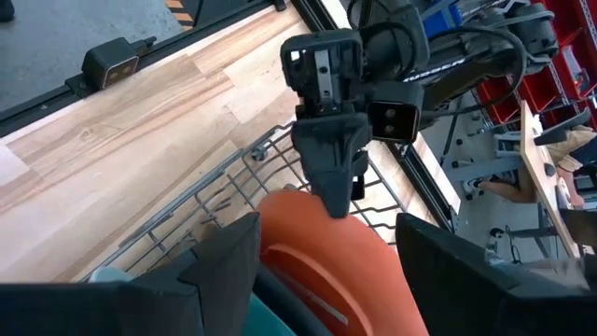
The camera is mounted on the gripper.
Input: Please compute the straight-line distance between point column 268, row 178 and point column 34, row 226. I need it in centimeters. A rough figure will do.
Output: About 28 centimetres
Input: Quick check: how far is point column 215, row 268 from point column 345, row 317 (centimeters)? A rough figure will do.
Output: About 17 centimetres
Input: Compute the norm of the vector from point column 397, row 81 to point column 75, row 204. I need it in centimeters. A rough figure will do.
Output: About 35 centimetres
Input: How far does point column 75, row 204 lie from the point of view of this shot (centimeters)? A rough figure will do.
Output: About 31 centimetres
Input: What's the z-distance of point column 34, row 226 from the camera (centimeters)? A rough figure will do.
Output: About 28 centimetres
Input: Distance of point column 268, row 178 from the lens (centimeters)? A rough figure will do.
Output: About 47 centimetres
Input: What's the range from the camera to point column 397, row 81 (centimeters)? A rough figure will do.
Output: About 30 centimetres
